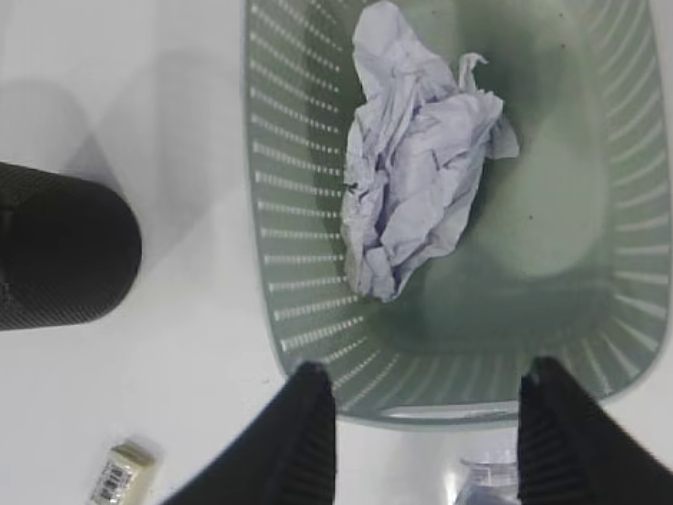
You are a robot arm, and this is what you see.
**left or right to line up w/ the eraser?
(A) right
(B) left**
B

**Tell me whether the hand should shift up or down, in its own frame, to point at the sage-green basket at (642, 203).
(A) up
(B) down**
B

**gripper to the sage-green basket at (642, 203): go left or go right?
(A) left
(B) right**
B

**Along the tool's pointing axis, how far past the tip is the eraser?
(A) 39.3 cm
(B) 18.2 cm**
B

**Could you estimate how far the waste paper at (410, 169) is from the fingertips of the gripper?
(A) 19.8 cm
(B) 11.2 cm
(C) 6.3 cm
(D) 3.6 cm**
A

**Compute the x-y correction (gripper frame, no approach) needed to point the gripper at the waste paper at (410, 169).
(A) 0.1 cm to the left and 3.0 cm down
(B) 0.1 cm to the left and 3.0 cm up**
A

